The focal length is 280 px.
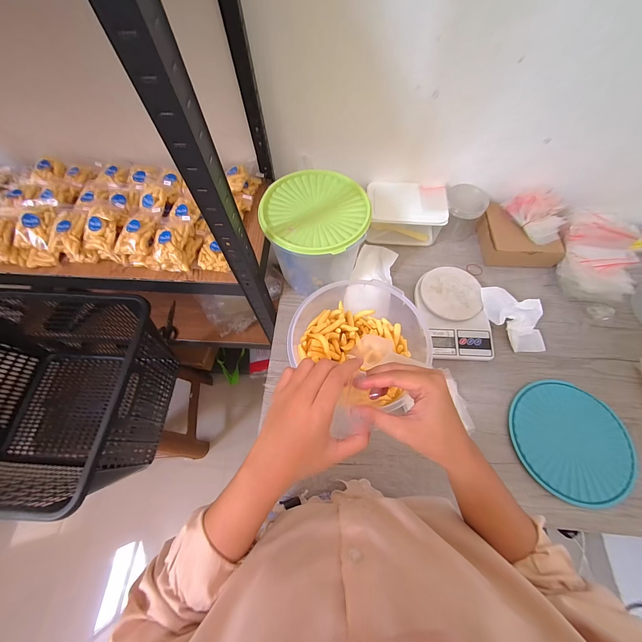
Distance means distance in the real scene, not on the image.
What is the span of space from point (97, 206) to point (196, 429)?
0.95m

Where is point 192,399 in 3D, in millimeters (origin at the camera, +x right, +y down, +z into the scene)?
(-547, 333, 1178)

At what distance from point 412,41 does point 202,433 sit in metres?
1.41

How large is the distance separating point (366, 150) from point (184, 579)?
750 millimetres

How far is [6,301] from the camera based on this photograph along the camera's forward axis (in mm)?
889

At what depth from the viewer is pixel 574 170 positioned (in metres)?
0.84

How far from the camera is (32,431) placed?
0.83 m

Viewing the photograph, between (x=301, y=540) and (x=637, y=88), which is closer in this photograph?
(x=301, y=540)

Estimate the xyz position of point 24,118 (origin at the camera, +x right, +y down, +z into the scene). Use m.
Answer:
(-0.742, -0.508, 0.695)

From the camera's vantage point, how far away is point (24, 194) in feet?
1.96

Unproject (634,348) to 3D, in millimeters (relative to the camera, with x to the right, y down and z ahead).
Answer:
(676, 60, 598)

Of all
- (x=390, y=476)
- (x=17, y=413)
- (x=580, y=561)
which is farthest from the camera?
(x=580, y=561)

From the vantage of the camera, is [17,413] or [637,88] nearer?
[637,88]

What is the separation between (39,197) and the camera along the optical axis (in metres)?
0.59

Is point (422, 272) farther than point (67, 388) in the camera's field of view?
No

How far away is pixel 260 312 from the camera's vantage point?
2.211 feet

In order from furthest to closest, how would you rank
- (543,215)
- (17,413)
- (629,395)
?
(17,413) > (543,215) > (629,395)

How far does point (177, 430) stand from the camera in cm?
108.4

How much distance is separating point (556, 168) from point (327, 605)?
119.6 centimetres

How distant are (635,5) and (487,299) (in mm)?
713

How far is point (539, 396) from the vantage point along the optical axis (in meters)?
0.53

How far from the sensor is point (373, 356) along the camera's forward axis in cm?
47.5

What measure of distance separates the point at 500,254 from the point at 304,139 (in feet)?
1.72
